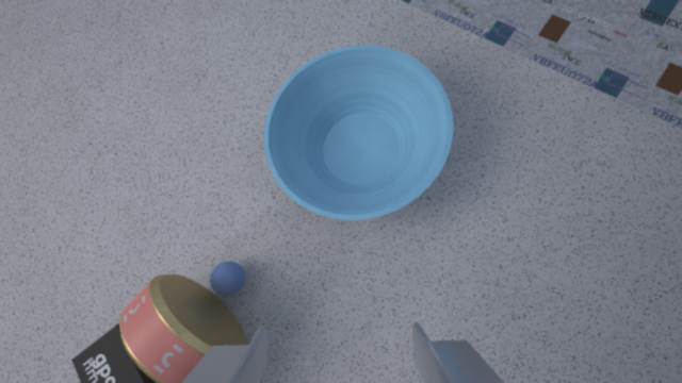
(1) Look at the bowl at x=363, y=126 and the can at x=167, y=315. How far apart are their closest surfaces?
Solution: ~10.1 centimeters.
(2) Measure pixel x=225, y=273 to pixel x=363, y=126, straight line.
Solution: ~16.9 centimeters.
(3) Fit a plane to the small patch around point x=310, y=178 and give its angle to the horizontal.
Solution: ~51 deg.
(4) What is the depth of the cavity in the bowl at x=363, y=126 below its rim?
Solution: ~4.3 centimeters.
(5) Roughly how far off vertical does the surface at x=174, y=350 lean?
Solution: ~66 deg.
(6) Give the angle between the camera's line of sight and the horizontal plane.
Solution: ~72 deg.
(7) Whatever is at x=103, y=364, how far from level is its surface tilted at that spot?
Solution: ~0 deg.
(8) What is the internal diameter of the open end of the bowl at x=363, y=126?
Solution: ~13.7 centimeters.
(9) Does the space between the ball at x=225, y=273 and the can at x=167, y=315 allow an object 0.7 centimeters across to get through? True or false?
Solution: False.
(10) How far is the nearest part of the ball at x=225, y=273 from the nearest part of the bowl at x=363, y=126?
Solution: ~7.5 centimeters.
